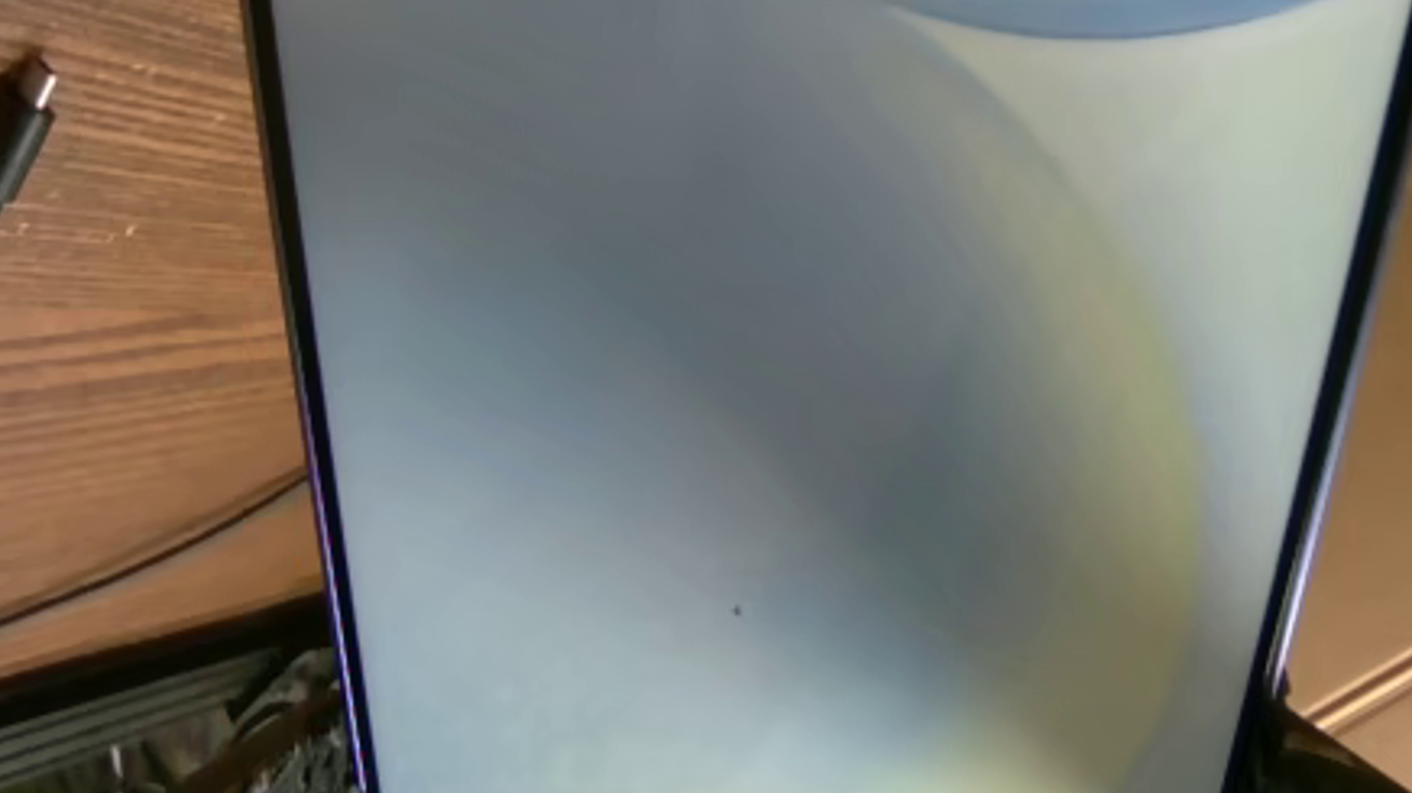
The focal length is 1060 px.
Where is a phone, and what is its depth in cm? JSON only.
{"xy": [837, 118], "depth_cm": 6.9}
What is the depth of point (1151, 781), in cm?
8.5
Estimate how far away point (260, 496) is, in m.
0.39
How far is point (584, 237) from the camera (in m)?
0.07
